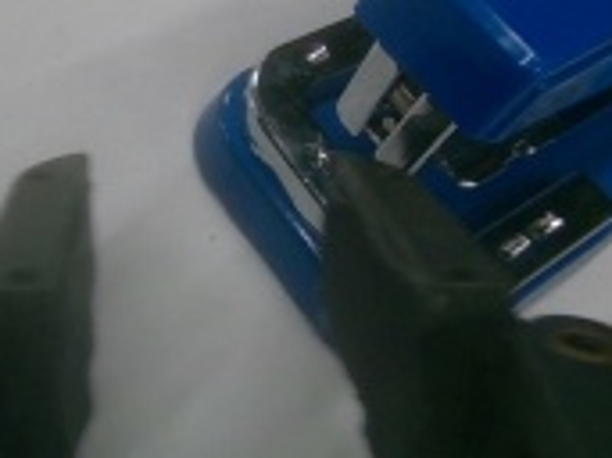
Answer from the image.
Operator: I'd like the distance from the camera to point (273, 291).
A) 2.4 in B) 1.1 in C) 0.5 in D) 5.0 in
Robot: D
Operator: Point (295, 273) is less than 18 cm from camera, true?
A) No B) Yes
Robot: B
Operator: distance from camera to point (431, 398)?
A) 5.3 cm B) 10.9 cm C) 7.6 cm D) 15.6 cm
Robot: C
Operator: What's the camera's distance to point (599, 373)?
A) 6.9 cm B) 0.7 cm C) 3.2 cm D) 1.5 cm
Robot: A
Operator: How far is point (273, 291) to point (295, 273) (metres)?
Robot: 0.006 m
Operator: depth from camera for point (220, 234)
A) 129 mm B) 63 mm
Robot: A
